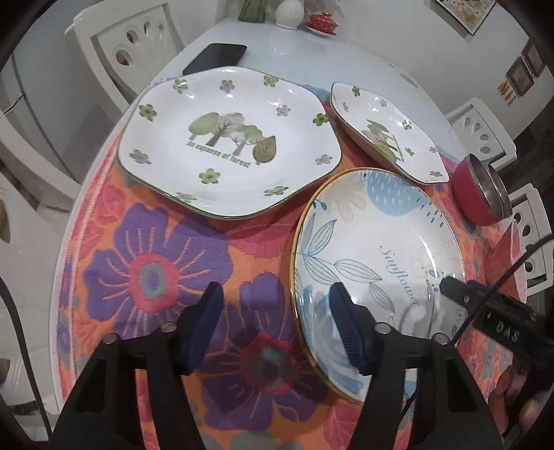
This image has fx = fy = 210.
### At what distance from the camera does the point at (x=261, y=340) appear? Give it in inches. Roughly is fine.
5 inches

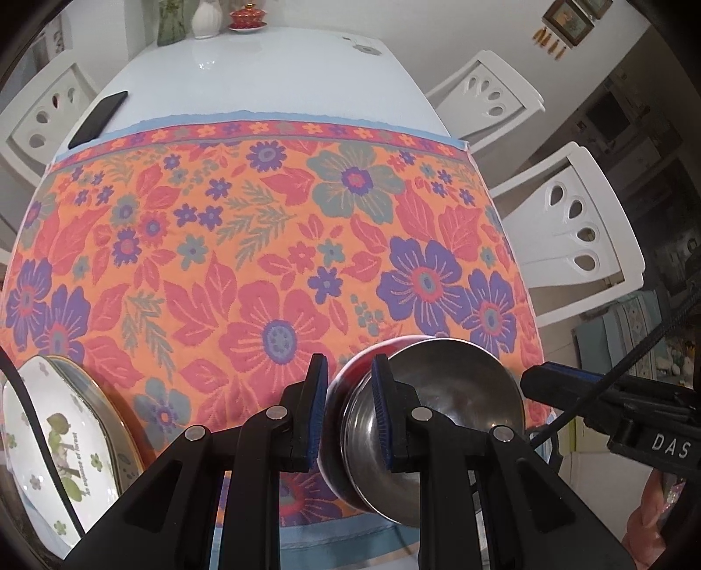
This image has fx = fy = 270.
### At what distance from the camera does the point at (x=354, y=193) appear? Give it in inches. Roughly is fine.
12 inches

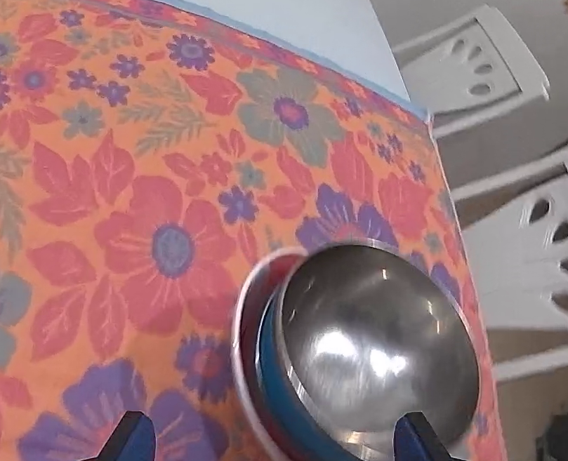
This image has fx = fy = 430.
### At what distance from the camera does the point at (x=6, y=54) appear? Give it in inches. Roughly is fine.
11 inches

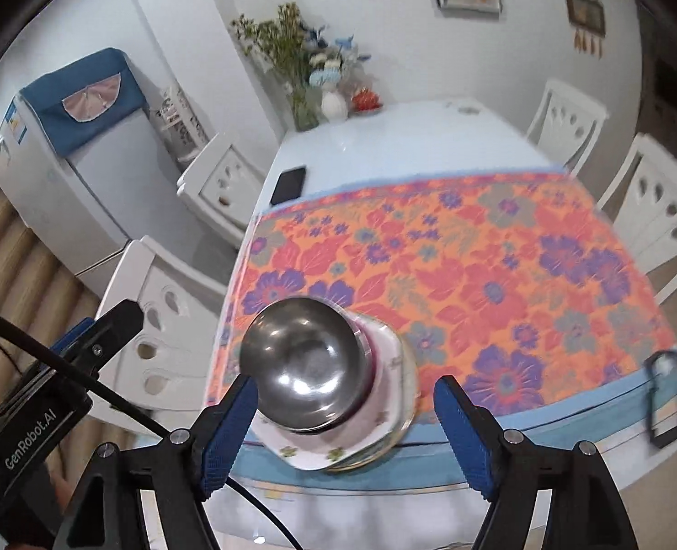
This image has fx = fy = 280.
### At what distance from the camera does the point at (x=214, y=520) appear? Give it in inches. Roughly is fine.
10 inches

